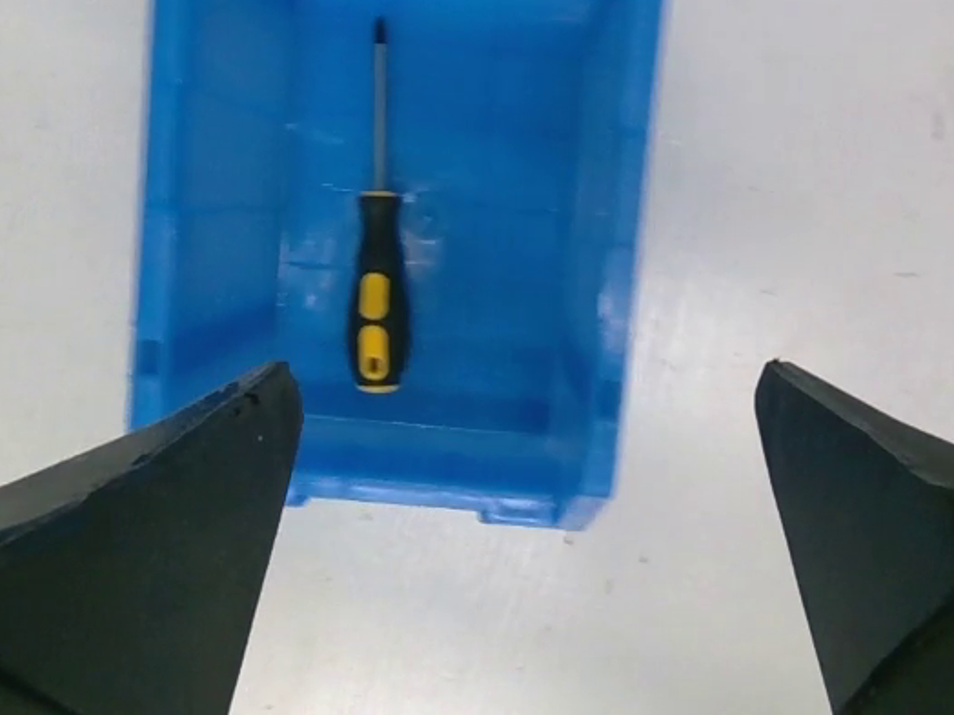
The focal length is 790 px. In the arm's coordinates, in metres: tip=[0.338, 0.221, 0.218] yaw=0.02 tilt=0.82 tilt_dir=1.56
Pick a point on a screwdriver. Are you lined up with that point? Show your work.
Screwdriver: pixel (379, 306)
Going straight down, the gripper lands at: (522, 298)
Offset right in the picture ≈ -0.059 m
Offset up in the picture ≈ -0.002 m
Picture right, in the arm's axes = (cos(yaw), sin(yaw)) = (cos(0.02), sin(0.02)) = (1.000, 0.020)
Picture up, in the arm's axes = (-sin(yaw), cos(yaw)) = (-0.020, 1.000)
Move = offset right * picture right + offset up * picture up = -0.059 * (1.000, 0.020) + (-0.002) * (-0.020, 1.000) = (-0.059, -0.003) m
Goal = tip + move = (0.338, 0.221) + (-0.059, -0.003) = (0.279, 0.218) m
Distance to move = sqrt((-0.059)^2 + (-0.003)^2) = 0.059 m
Lined up (within 0.02 m)? 0.059 >= 0.02, so no
